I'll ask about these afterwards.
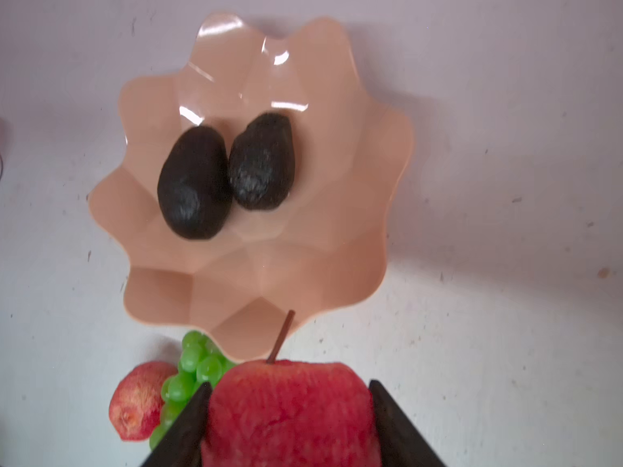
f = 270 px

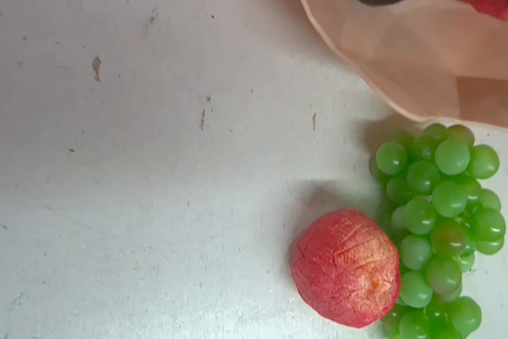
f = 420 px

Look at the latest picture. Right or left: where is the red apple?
Right
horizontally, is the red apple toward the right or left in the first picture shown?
Left
